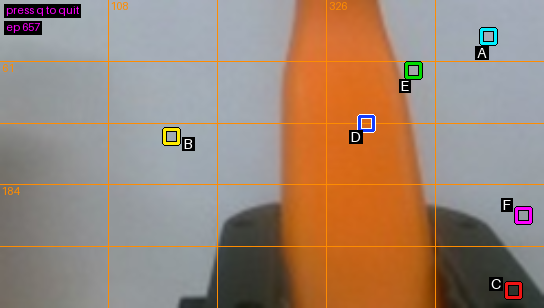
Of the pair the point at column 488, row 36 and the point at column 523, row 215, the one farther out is the point at column 488, row 36.
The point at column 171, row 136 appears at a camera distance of 26.8 centimeters.
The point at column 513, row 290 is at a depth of 7.9 centimeters.
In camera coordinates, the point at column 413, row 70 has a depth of 28.5 centimeters.
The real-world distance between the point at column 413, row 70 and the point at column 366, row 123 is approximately 18.0 centimeters.
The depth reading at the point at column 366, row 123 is 11.3 centimeters.
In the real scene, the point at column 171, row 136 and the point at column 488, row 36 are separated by 14.2 centimeters, point to point.
